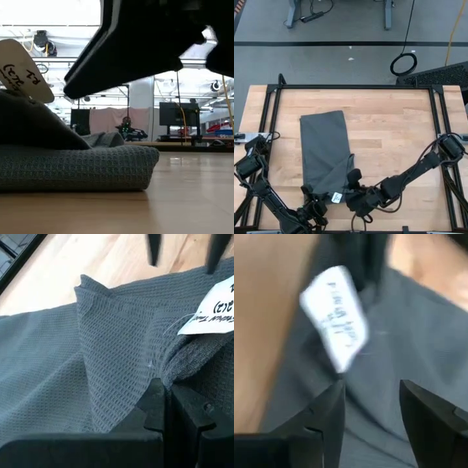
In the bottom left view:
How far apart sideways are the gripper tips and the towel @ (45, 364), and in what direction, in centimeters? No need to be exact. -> Left by 13 cm
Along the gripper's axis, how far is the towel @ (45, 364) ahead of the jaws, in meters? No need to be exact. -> 0.14 m
